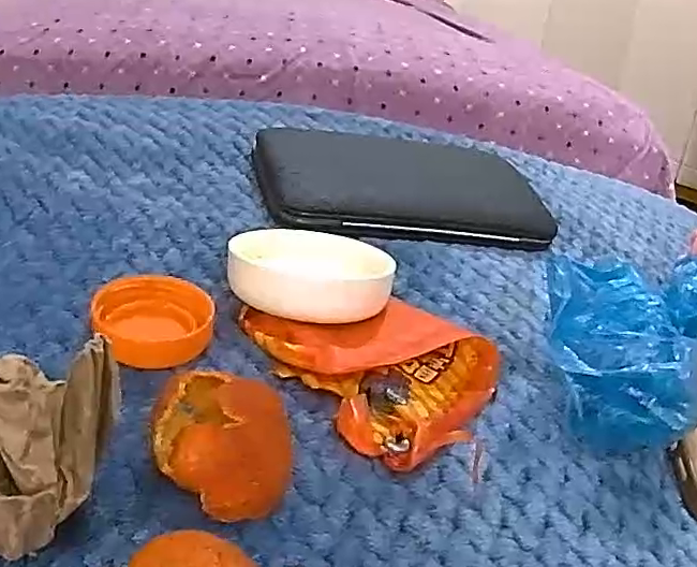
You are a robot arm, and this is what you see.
far object the surface at <427, 116> vs the surface at <563, 47>: the surface at <563, 47>
the surface at <472, 409> z-depth: 0.21 metres
distance between the surface at <603, 157> and the surface at <116, 56>: 0.75 metres
sensor-to-surface at <448, 106> distance: 0.96 metres
less depth (the surface at <116, 56> vs the surface at <603, 157>): the surface at <116, 56>
